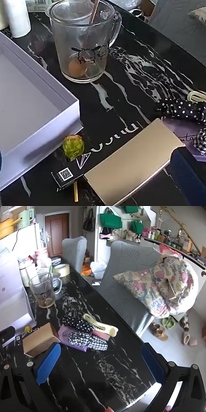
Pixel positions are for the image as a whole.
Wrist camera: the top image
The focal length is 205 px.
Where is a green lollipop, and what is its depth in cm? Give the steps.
Pixel: (74, 145)
Opposite edges: (63, 151), (83, 141)
Size in pixels = sqrt((83 - 63)^2 + (151 - 141)^2) = 22 px
Actual size ≈ 2.6 cm
Depth = focal length * actual size / size in pixels = 205 * 2.6 / 22 = 24.2 cm
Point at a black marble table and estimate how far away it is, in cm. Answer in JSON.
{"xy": [117, 68], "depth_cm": 34.1}
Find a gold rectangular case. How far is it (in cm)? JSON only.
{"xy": [131, 163], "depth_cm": 18.8}
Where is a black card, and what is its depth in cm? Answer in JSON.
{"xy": [74, 170], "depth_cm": 19.2}
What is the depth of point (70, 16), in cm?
28.5
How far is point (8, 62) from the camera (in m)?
0.350
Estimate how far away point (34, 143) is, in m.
0.207
